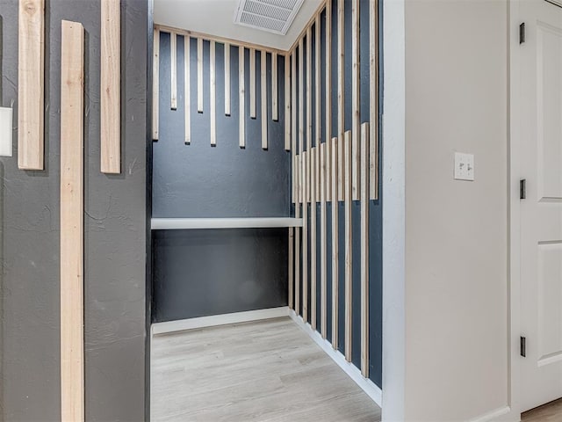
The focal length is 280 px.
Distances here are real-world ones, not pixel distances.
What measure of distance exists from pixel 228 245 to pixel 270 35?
1.99 m

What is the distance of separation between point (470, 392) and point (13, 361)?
177cm

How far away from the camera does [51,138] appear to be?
872 mm

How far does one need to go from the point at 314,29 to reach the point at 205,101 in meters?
1.15

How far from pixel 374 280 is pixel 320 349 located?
0.92 m

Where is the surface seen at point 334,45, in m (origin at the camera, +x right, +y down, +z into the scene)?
(0.39, -1.23, 2.10)

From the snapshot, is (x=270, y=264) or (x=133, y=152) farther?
(x=270, y=264)

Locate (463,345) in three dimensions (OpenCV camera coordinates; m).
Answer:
(0.83, 0.61, 1.28)

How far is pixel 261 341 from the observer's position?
7.66 ft

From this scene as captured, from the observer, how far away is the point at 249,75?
2789 millimetres

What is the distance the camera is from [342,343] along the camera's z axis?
1.97m

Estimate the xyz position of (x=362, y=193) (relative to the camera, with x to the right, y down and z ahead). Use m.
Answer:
(0.49, -0.10, 1.70)

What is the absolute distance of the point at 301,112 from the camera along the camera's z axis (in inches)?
103

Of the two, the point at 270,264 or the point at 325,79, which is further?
the point at 270,264

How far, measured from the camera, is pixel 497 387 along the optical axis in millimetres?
1363

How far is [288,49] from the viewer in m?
2.85

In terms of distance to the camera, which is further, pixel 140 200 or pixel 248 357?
pixel 248 357

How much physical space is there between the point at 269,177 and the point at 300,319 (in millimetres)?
1402

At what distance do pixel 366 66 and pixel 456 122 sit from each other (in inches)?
26.5

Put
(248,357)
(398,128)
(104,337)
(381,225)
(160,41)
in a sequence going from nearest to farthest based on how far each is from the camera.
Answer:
(104,337), (398,128), (381,225), (248,357), (160,41)

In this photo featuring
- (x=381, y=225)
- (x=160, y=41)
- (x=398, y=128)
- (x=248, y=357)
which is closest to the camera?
(x=398, y=128)

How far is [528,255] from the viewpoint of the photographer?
4.72 ft

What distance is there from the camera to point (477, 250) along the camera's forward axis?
1.32m
